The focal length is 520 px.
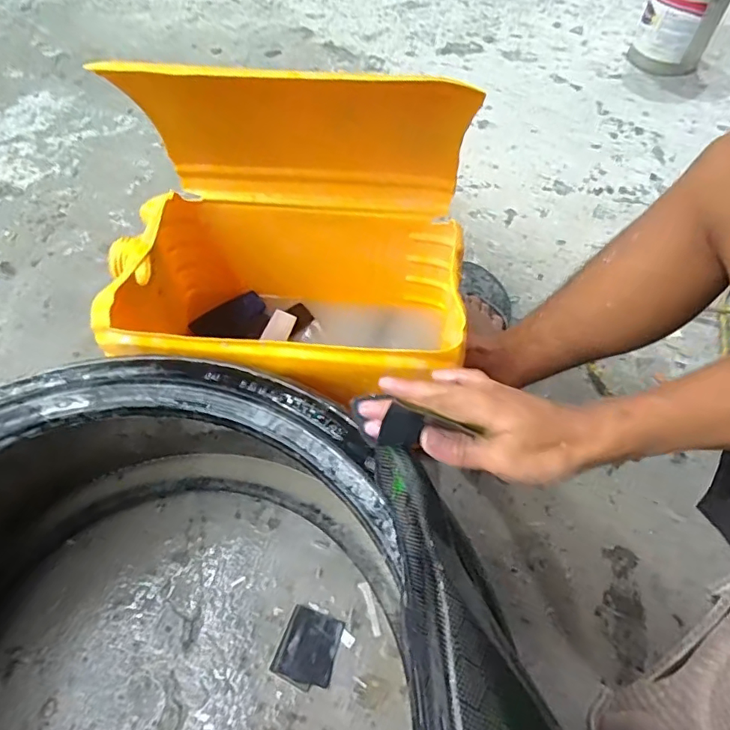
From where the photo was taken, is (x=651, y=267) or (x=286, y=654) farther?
(x=286, y=654)

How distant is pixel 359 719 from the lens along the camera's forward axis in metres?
0.55

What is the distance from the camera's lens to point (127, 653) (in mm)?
578

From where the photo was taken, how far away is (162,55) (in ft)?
4.11

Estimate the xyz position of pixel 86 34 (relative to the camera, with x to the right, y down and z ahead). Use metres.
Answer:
(-0.702, -0.833, 1.310)

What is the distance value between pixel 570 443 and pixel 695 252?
0.23 metres

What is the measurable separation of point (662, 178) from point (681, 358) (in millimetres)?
442

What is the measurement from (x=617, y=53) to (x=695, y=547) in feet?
3.91

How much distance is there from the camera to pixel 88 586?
0.61 m

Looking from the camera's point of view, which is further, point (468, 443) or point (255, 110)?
point (255, 110)

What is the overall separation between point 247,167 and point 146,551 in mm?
483

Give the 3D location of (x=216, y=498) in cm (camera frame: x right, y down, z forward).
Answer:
(-19.5, 17.5, 67.9)

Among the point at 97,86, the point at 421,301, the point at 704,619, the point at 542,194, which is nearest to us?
the point at 704,619

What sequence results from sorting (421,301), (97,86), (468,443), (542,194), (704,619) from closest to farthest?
(468,443) → (704,619) → (421,301) → (542,194) → (97,86)

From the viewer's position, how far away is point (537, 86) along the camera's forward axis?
1208 mm

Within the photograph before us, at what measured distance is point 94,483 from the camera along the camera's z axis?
0.65m

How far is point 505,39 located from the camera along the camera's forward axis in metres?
1.31

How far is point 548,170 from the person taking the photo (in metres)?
1.04

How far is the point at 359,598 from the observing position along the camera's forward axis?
613mm

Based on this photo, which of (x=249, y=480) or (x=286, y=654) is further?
(x=249, y=480)

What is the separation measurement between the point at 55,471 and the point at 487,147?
96.9cm

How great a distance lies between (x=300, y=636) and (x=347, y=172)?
53.4 cm

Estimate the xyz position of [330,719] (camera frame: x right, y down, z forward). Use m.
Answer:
(-0.037, 0.376, 0.550)
